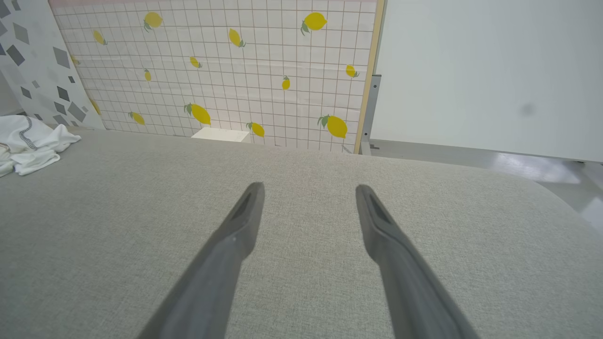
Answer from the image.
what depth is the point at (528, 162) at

About 99.0 centimetres.

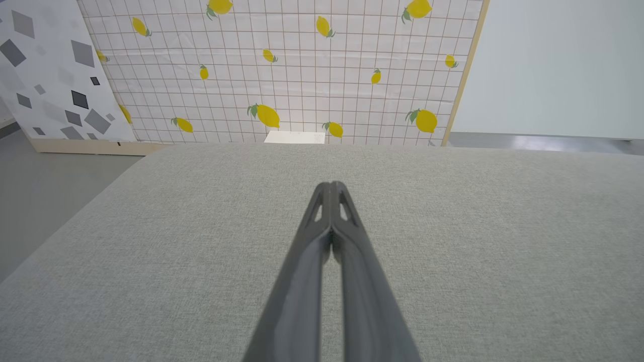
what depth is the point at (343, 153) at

About 40.3 centimetres.

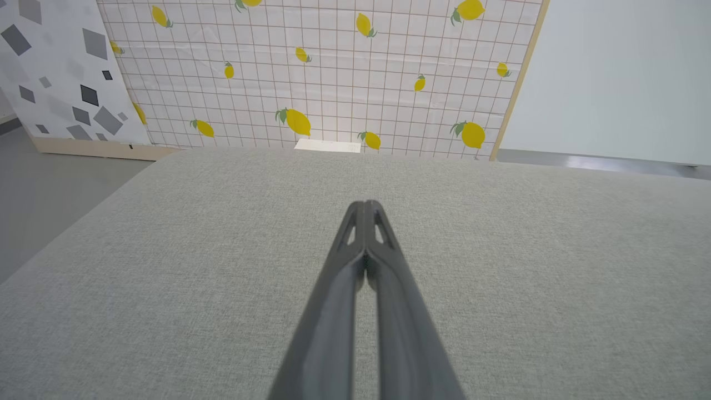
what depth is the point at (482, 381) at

About 16.7 centimetres.

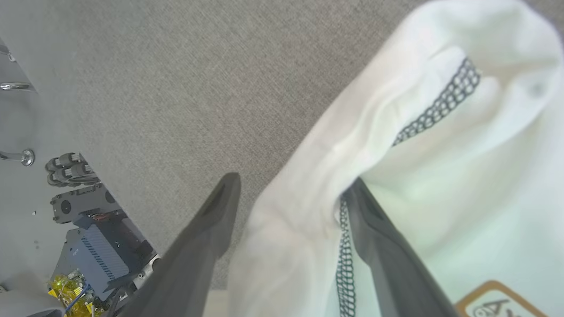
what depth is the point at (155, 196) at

About 19.3 centimetres.

